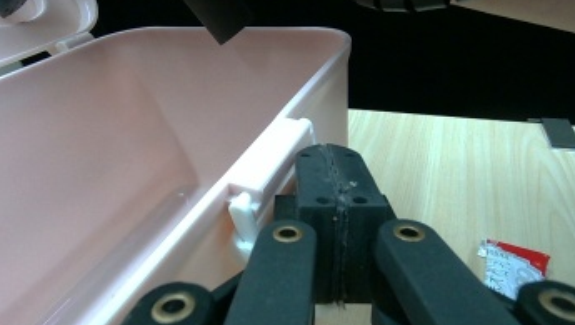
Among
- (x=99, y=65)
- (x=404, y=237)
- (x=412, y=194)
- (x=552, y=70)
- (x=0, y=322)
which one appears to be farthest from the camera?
(x=552, y=70)

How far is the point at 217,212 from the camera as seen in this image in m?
0.076

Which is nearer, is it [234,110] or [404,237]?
[404,237]

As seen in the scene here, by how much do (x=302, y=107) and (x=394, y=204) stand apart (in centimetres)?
16.8

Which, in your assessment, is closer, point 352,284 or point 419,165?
point 352,284

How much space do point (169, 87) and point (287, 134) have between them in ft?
0.595

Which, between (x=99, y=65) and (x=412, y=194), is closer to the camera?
(x=99, y=65)

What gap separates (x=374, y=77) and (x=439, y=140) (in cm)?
54.7

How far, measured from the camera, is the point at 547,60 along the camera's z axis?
66.7cm

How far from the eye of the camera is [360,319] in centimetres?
19.1

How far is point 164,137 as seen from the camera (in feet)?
0.887

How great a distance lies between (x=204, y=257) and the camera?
7.6 cm

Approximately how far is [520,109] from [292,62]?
729 mm

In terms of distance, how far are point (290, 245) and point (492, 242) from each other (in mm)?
195

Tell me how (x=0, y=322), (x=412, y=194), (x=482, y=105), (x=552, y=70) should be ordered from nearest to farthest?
(x=0, y=322)
(x=412, y=194)
(x=552, y=70)
(x=482, y=105)

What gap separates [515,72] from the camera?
70.0 centimetres

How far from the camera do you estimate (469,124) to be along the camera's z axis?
32.6cm

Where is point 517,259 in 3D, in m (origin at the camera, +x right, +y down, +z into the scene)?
(0.127, 0.053, 0.197)

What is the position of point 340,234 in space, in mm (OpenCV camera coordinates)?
(11, 15, 76)

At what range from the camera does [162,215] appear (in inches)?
10.64

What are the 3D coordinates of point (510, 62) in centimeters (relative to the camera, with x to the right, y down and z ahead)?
(44.2, -19.8, 69.4)

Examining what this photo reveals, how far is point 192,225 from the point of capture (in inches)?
2.76

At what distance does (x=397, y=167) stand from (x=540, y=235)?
0.106 meters
